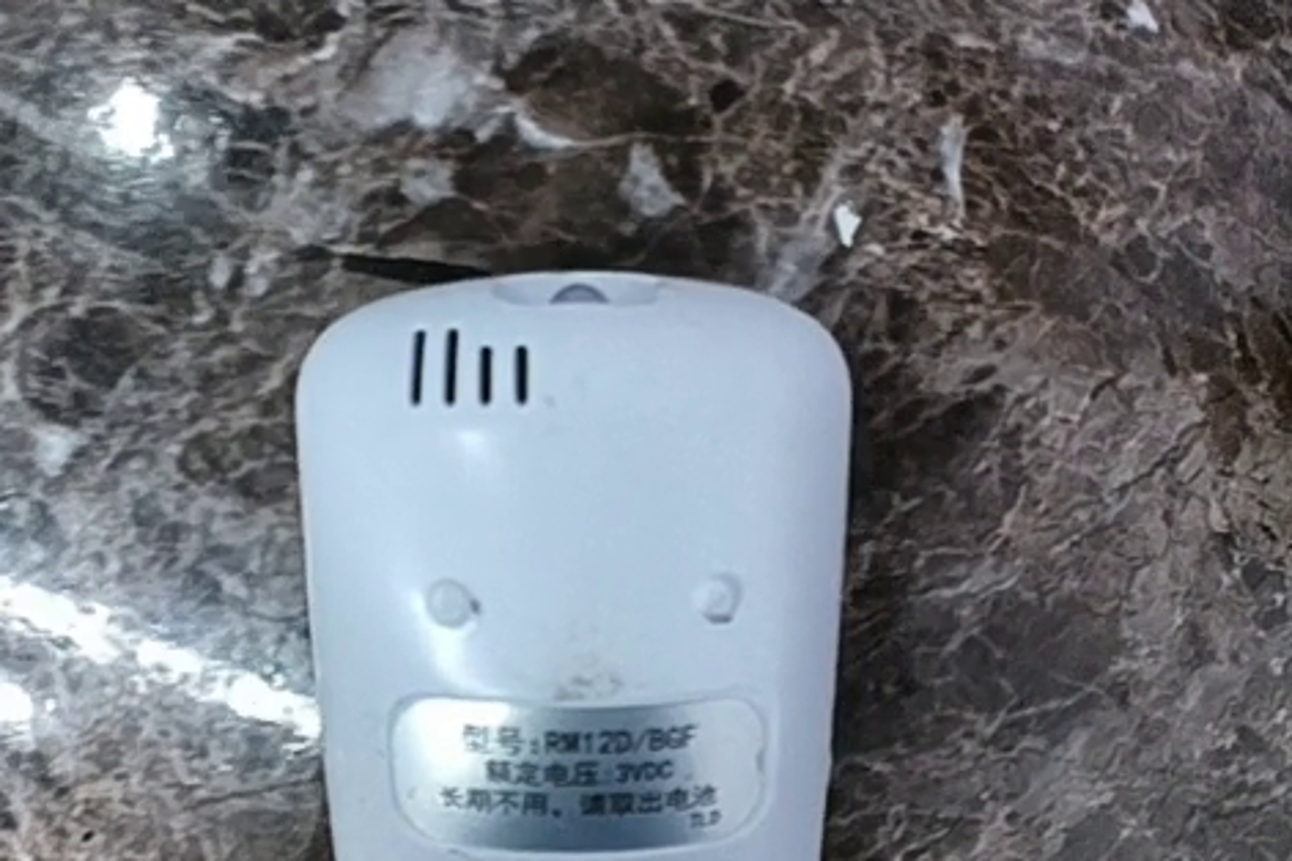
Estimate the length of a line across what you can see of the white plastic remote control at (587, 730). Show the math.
True span ≈ 4.1 cm
Endpoints: (322, 730), (829, 730)
Span in pixels = 829 - 322 = 507 px
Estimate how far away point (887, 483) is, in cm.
8.9
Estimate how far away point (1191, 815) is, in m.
0.10
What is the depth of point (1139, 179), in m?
0.08
